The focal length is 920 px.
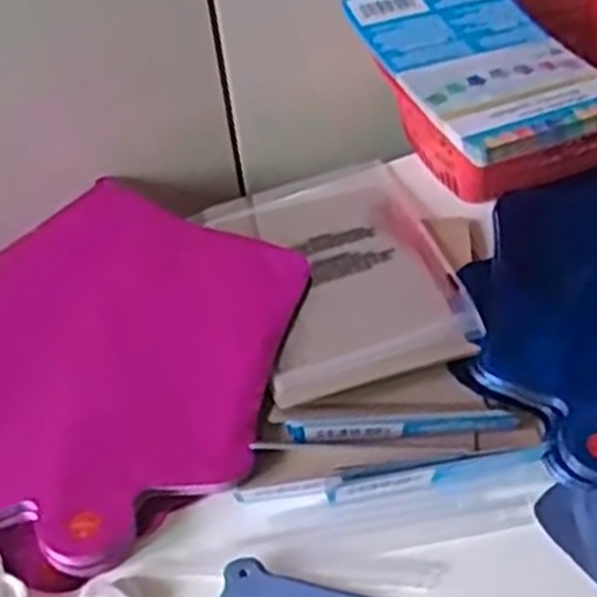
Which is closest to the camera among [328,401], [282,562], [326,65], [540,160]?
[282,562]

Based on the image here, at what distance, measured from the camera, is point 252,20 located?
746 millimetres

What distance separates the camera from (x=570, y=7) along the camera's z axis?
71.3 cm

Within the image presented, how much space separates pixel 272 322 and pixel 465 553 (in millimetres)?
175

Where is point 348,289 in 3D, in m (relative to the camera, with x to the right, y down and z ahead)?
(0.031, -0.005, 0.568)

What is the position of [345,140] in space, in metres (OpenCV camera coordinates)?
(0.039, -0.125, 0.745)

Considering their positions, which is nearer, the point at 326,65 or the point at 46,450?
the point at 46,450

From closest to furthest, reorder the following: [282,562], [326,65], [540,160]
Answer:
[282,562] → [540,160] → [326,65]

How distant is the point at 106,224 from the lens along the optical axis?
611 millimetres

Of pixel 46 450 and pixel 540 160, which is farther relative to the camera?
pixel 540 160

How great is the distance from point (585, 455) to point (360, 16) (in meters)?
0.331

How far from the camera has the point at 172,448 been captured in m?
0.487

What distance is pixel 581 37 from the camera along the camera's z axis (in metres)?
0.716

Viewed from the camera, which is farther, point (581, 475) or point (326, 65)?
point (326, 65)

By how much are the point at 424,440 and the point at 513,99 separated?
21.6cm

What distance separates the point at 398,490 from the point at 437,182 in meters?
0.254

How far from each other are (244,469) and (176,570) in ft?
0.202

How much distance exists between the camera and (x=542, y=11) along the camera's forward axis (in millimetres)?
727

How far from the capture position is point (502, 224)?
1.989 ft

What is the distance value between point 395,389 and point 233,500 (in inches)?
4.22

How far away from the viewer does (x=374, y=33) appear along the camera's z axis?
61.4 cm

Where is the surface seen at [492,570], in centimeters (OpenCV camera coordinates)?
(9.5, 13.4, 43.8)

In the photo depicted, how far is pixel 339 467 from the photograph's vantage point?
46.7 cm
